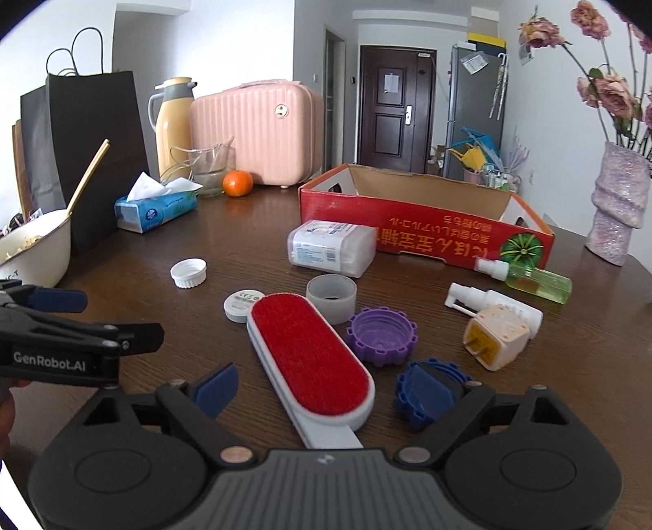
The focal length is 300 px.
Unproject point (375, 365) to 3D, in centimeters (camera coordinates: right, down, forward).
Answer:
(3.6, 5.2, 22.0)

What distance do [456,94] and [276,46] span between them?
5.846 ft

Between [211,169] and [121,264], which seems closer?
[121,264]

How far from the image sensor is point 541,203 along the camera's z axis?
1.302m

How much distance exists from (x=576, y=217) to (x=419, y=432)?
1274 mm

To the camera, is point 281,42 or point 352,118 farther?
point 352,118

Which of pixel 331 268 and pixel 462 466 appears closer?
pixel 462 466

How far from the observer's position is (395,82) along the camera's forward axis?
3698 mm

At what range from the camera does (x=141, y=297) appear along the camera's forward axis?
28.7 cm

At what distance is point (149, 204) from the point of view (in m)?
0.431

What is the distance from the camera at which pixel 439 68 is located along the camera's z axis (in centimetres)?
333.0

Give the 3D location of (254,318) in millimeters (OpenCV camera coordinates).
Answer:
(-55, 17, 222)

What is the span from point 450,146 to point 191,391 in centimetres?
310.3

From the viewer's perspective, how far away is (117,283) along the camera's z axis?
0.311 metres

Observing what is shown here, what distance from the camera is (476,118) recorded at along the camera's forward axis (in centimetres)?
231.7

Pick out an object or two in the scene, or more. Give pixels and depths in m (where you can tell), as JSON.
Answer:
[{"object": "dark wooden tabletop", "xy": [261, 240], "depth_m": 0.403}, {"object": "blue bottle cap", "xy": [427, 391]}, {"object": "red-faced lint brush", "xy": [310, 354], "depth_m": 0.191}, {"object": "red cardboard box", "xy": [423, 228], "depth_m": 0.337}]

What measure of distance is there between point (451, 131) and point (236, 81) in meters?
2.200

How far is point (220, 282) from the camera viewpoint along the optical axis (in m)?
0.314
